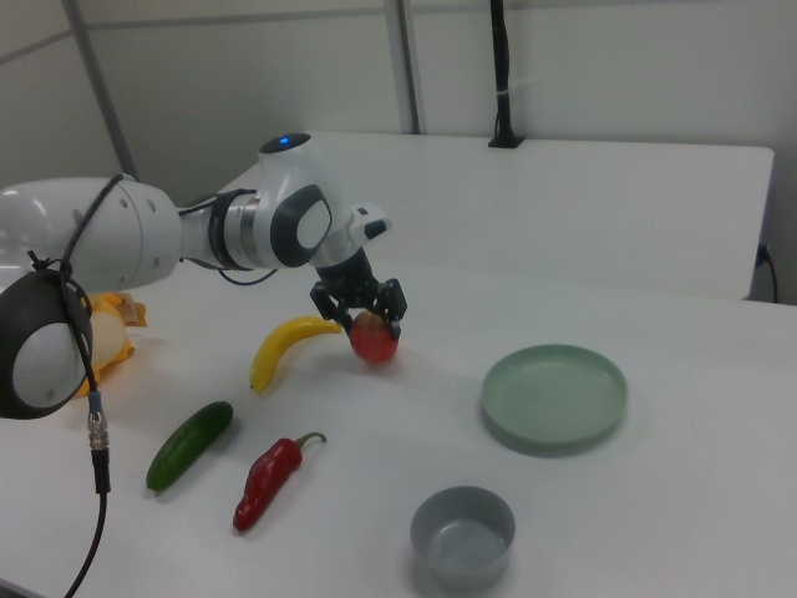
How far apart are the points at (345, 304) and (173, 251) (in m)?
0.412
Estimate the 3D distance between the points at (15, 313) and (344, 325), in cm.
62.9
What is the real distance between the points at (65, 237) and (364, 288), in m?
0.506
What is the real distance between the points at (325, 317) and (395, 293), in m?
0.135
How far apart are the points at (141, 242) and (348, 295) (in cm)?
44.2
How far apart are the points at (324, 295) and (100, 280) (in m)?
0.479
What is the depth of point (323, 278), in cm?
106.8
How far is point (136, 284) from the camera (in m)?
0.729
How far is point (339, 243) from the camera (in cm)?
101.7
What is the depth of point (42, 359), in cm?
57.2
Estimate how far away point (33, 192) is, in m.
0.641
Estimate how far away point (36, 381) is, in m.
0.573
